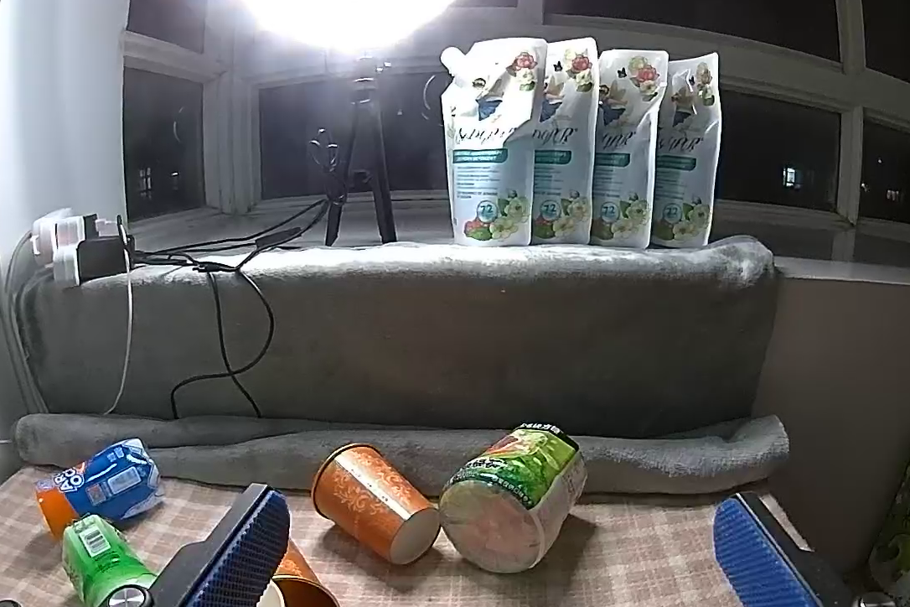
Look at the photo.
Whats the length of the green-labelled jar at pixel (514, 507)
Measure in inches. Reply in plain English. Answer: The object referred to as the green-labelled jar at pixel (514, 507) is roughly 4.7 inches long.
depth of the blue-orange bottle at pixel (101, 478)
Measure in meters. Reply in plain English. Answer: In this image, the depth of the blue-orange bottle at pixel (101, 478) is roughly 0.330 meters.
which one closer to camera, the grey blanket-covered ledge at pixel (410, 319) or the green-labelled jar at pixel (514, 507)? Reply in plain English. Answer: Measured from the camera, the closer of the grey blanket-covered ledge at pixel (410, 319) and the green-labelled jar at pixel (514, 507) is the green-labelled jar.
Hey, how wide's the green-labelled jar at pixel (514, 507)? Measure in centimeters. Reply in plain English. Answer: To grasp the green-labelled jar at pixel (514, 507), the gripper must open about 7.8 centimeters.
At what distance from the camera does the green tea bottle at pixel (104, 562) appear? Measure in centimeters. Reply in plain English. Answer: The range from the camera to the green tea bottle at pixel (104, 562) is 24.2 centimeters.
